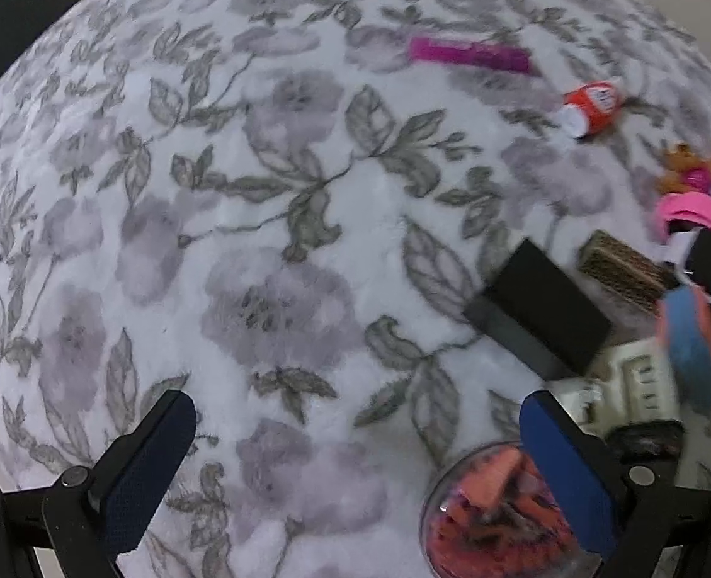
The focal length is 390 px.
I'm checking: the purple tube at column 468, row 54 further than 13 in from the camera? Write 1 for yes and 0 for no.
0
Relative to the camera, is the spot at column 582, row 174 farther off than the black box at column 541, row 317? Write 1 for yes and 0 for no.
1
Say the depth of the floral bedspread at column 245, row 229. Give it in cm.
In camera coordinates, the floral bedspread at column 245, row 229 has a depth of 19.0 cm.
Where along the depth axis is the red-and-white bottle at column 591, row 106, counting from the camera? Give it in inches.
The red-and-white bottle at column 591, row 106 appears at a camera distance of 7.1 in.
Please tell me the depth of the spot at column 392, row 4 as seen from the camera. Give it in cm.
Relative to the camera, the spot at column 392, row 4 sits at a depth of 24.7 cm.
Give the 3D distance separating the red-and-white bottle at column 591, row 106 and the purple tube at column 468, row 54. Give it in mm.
The actual distance between the red-and-white bottle at column 591, row 106 and the purple tube at column 468, row 54 is close to 86 mm.
